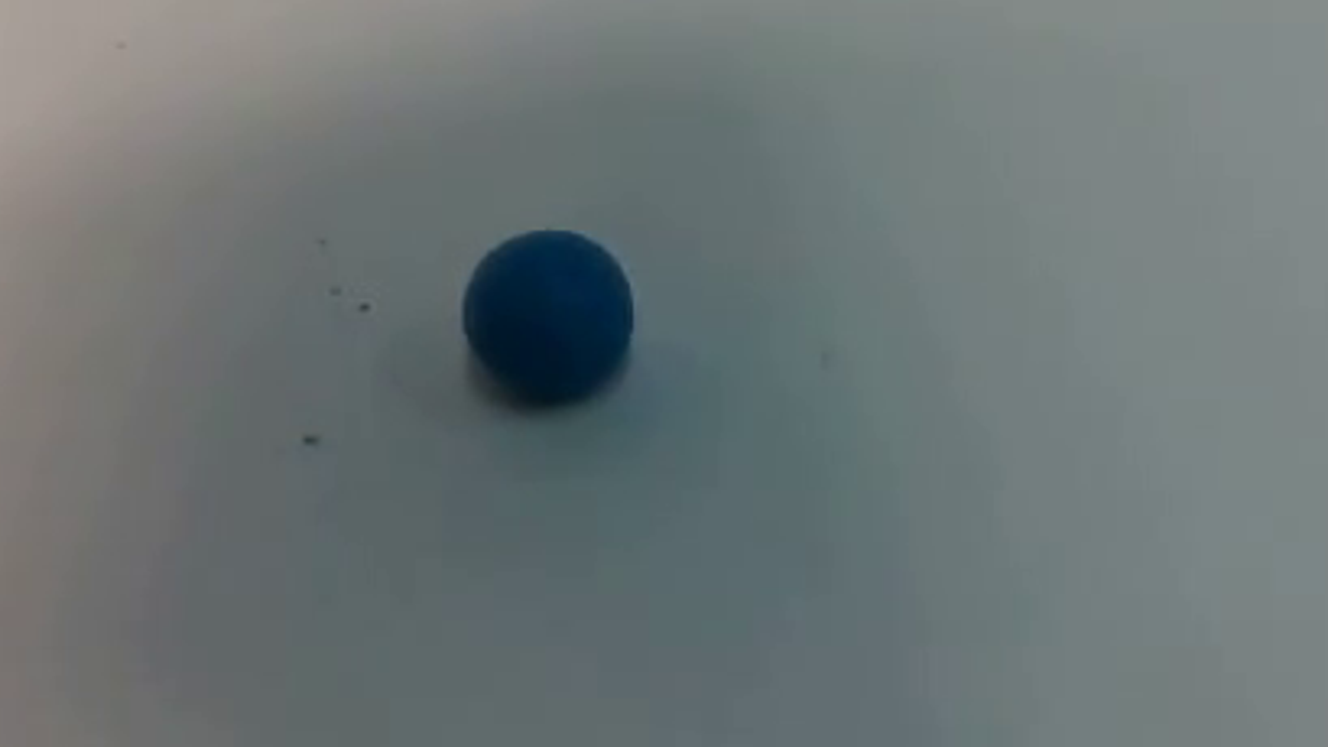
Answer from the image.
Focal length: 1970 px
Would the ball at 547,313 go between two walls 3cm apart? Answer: no
